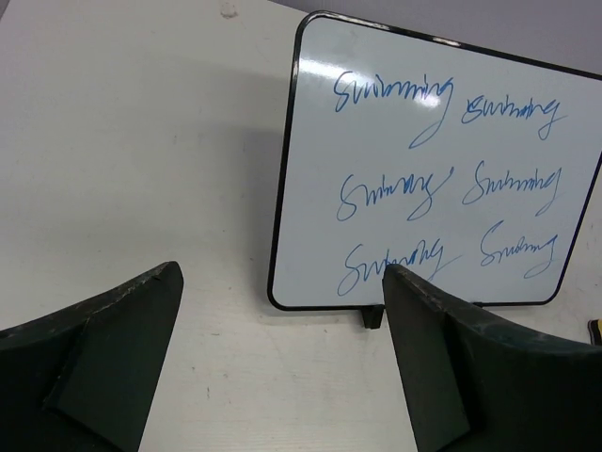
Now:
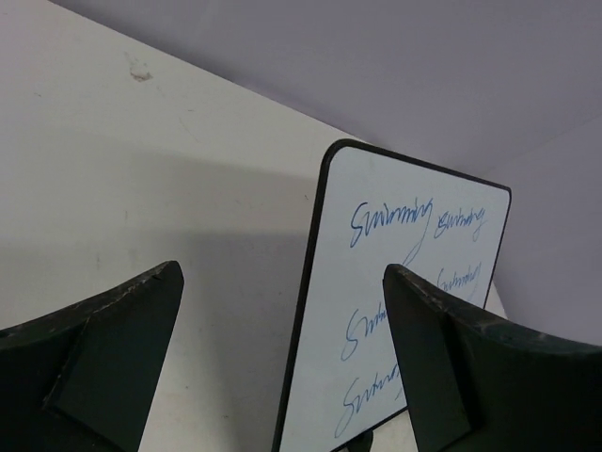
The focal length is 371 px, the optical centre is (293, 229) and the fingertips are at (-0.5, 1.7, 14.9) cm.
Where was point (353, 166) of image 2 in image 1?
[330, 36]
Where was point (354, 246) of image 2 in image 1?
[340, 111]
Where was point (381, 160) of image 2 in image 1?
[367, 32]
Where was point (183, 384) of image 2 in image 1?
[221, 228]
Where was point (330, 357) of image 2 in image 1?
[323, 213]
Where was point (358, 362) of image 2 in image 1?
[361, 227]
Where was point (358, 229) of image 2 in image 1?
[344, 95]
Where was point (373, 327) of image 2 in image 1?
[377, 199]
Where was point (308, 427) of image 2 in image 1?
[305, 271]
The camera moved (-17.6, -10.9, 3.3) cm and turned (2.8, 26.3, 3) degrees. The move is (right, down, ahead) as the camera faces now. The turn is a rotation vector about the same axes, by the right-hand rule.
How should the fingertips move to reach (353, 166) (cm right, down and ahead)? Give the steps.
In image 1: (330, 36)
Lens distortion: small
Corrected for the turn = (330, 36) rotated by (-2.8, -26.3, -3) degrees = (144, 49)
Shift in x = 144 - 353 = -209 px
Pixels from centre = 144 - 293 = -149 px
Depth = (focal length · move right - pixels from centre · move ahead) / shift = (371 · (-17.6) - (-149) · 3.3) / (-209) = (-6529.6 - (-491.7)) / (-209) = -6037.9 / (-209) = 28.9 cm
Right of the camera = (x - centre x) · depth / focal length = (353 - 293) · 28.9 / 371 = 4.7 cm
Down from the camera = (y - centre y) · depth / focal length = (166 - 229) · 28.9 / 371 = -4.9 cm
Offset = (right, down, depth) - fingertips = (4.7, -4.9, 28.9) - (-0.5, 1.7, 14.9) = (5.2, -6.6, 14.0) cm
Between the fingers? no
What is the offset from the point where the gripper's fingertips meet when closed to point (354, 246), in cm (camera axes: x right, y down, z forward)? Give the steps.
In image 1: (340, 111)
Lens distortion: small
Corrected for the turn = (340, 111) rotated by (-2.8, -26.3, -3) degrees = (159, 128)
Shift in x = 159 - 354 = -195 px
Pixels from centre = 159 - 293 = -134 px
Depth = (focal length · move right - pixels from centre · move ahead) / shift = (371 · (-17.6) - (-134) · 3.3) / (-195) = (-6529.6 - (-442.2)) / (-195) = -6087.4 / (-195) = 31.2 cm
Right of the camera = (x - centre x) · depth / focal length = (354 - 293) · 31.2 / 371 = 5.1 cm
Down from the camera = (y - centre y) · depth / focal length = (246 - 229) · 31.2 / 371 = 1.4 cm
Offset = (right, down, depth) - fingertips = (5.1, 1.4, 31.2) - (-0.5, 1.7, 14.9) = (5.6, -0.3, 16.3) cm
Between the fingers? no
